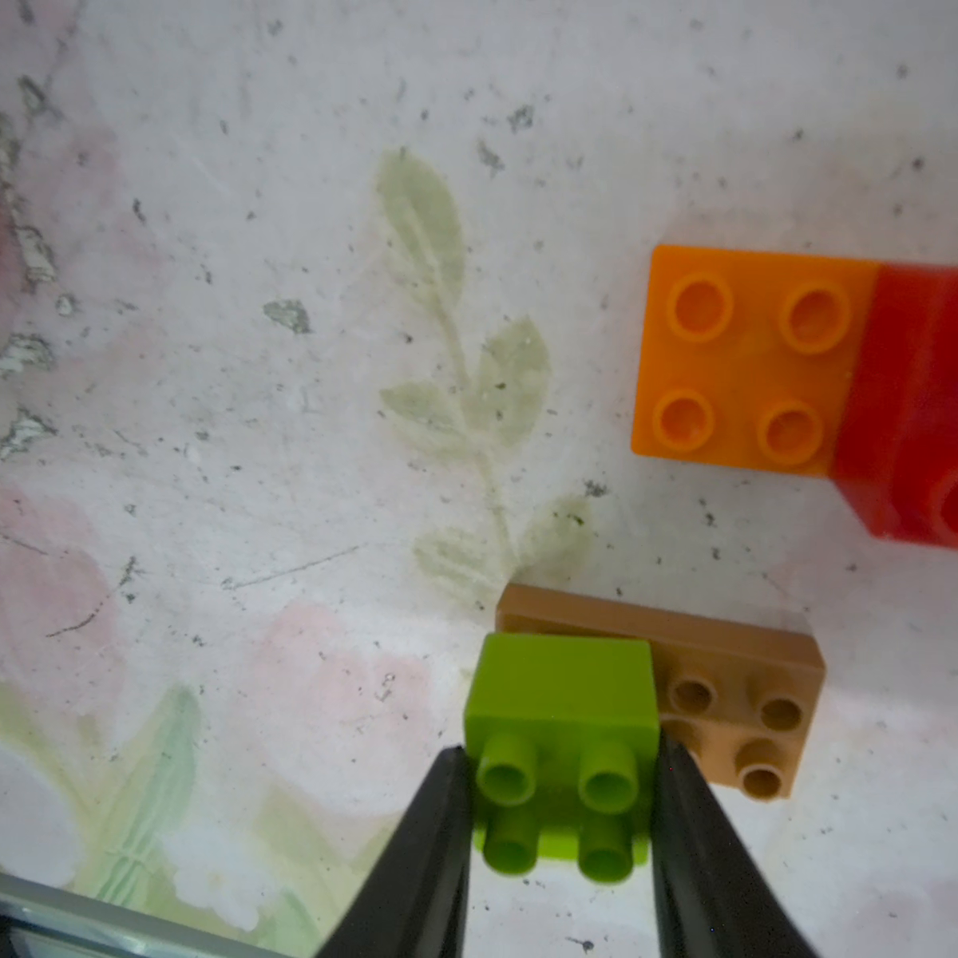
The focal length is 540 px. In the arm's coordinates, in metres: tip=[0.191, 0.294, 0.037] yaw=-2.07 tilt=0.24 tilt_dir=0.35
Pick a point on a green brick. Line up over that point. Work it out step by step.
Green brick: pixel (563, 688)
Where the gripper would land: (557, 774)
Gap right in the image ≈ 0.002 m
Gap up in the image ≈ 0.016 m
Image right, in the arm's axes = (cos(yaw), sin(yaw)) = (cos(-2.07), sin(-2.07)) = (-0.479, -0.878)
Image up, in the arm's axes = (-sin(yaw), cos(yaw)) = (0.878, -0.479)
Move = gap right × image right + gap up × image up = 0.002 × (-0.479, -0.878) + 0.016 × (0.878, -0.479) = (0.013, -0.009) m
Goal = tip + move = (0.191, 0.294) + (0.013, -0.009) = (0.204, 0.285) m
Length of the move = √(0.013² + (-0.009)²) = 0.016 m
Lined up before the move (within 0.02 m)? 0.016 < 0.02, so yes
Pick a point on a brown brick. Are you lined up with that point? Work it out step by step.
Brown brick: pixel (750, 712)
Where the gripper would land: (557, 774)
Gap right in the image ≈ 0.035 m
Gap up in the image ≈ 0.005 m
Image right, in the arm's axes = (cos(yaw), sin(yaw)) = (cos(-2.07), sin(-2.07)) = (-0.479, -0.878)
Image up, in the arm's axes = (-sin(yaw), cos(yaw)) = (0.878, -0.479)
Move = gap right × image right + gap up × image up = 0.035 × (-0.479, -0.878) + 0.005 × (0.878, -0.479) = (-0.012, -0.033) m
Goal = tip + move = (0.191, 0.294) + (-0.012, -0.033) = (0.179, 0.261) m
Length of the move = √((-0.012)² + (-0.033)²) = 0.035 m
Lined up (within 0.02 m)? 0.035 ≥ 0.02, so no
